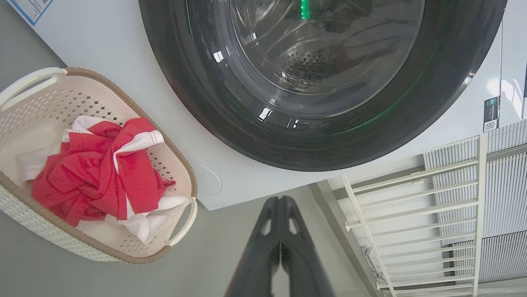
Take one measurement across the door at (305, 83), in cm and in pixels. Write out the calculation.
Real span ≈ 45.4 cm
Edge pixels: (169, 83), (469, 83)
Span in pixels = 469 − 169 = 300 px
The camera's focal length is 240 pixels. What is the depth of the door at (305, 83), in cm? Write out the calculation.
Depth = focal length × real span / span in pixels = 240 × 45.4 / 300 = 36.3 cm
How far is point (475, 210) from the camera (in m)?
1.643
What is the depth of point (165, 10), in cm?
32.0
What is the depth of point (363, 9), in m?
0.344
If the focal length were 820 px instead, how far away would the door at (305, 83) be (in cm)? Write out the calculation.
Depth = focal length × real span / span in pixels = 820 × 45.4 / 300 = 124.1 cm
